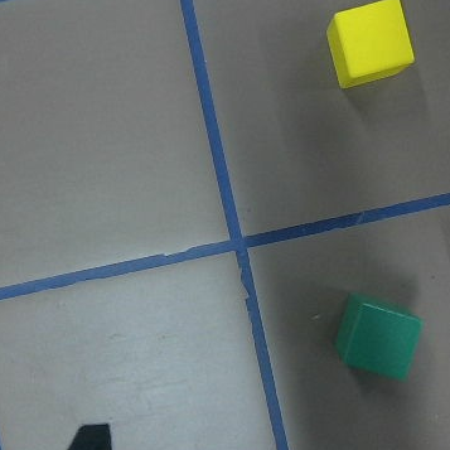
1.6 inches of clearance, enough for the green cube located at <378, 335>?
Answer:
Nope.
Let me know the depth of the green cube located at <378, 335>. (Unit: inches) No need to be exact. Leave out the unit.
Answer:
17
What distance is there between the green cube located at <378, 335> and the yellow cube located at <367, 35>? (Unit: inches) No need to be exact. Leave out the unit.
Answer:
9
distance camera the yellow cube located at <367, 35>
(Unit: inches) No need to be exact. Leave out the unit.
Answer:
17
